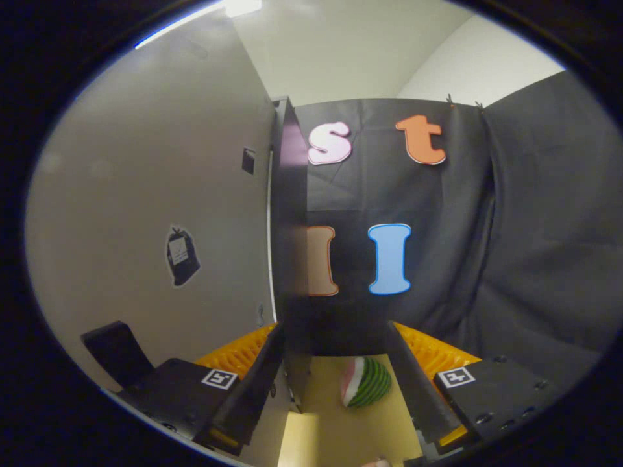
The actual distance between point [257, 100] and point [320, 236] is close to 22.1in.
Relative to the camera, point [257, 100] sits at a depth of 11.2in.
Along the camera's viewing axis, point [363, 307] is 30.5in out.
The estimated depth of point [496, 121] from the camera is 20.0in.
In this photo, of point [495, 231] and point [413, 318], the one closer to the camera is point [495, 231].
